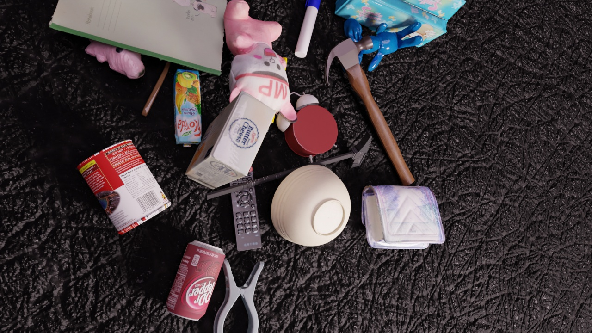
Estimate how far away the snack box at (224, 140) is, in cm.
64.9
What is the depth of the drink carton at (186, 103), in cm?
71.6
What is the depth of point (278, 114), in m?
0.779
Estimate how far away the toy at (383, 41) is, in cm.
87.3
